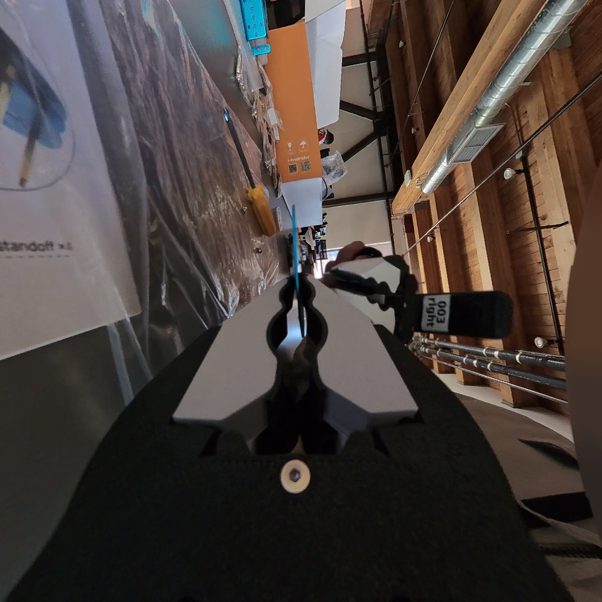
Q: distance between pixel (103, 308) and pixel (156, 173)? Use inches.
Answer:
It's about 2.6 in.
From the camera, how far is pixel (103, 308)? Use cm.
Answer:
That's 7.5 cm.
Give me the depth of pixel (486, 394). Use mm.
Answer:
Around 3911 mm.
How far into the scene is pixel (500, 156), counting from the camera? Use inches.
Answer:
136.7 in, roughly.
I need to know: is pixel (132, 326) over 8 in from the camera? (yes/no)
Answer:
No
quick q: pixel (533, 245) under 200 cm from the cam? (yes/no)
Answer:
No
